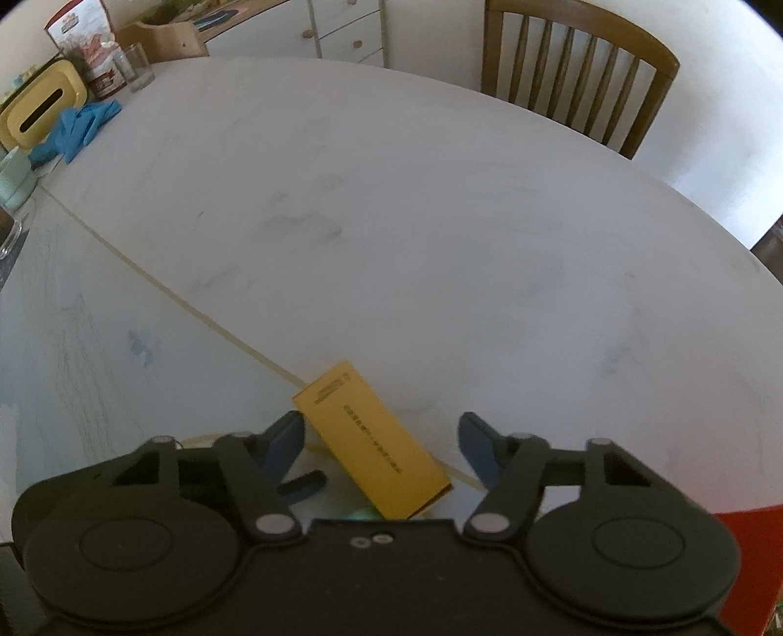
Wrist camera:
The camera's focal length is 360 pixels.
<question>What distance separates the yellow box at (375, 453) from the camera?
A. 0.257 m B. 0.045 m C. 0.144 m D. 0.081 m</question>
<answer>C. 0.144 m</answer>
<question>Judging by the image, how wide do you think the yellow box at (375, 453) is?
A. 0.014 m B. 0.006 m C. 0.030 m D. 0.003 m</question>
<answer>C. 0.030 m</answer>
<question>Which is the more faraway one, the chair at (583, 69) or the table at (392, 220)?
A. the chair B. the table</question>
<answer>A. the chair</answer>
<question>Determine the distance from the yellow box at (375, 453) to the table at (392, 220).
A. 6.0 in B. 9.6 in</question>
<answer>A. 6.0 in</answer>
